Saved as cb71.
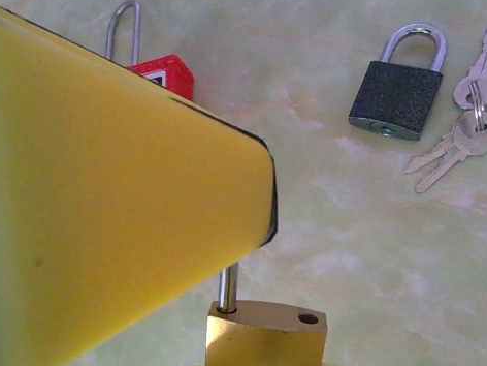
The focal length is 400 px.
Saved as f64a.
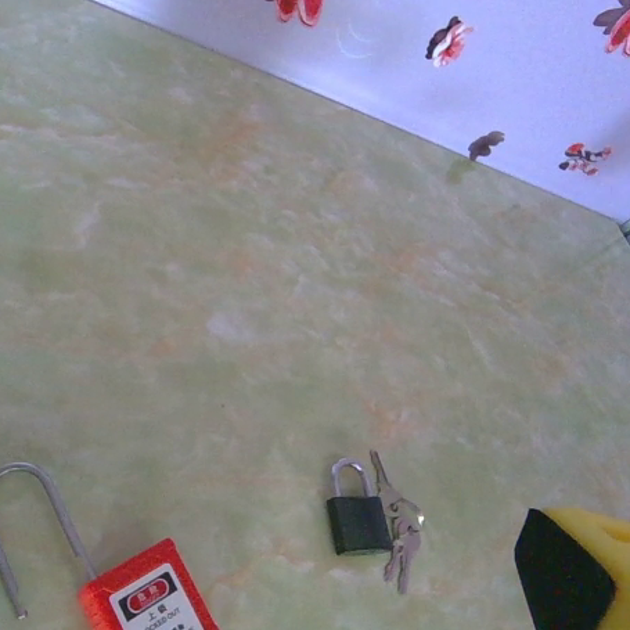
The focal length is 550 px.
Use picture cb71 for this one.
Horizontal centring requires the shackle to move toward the left.
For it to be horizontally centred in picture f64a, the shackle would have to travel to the right.
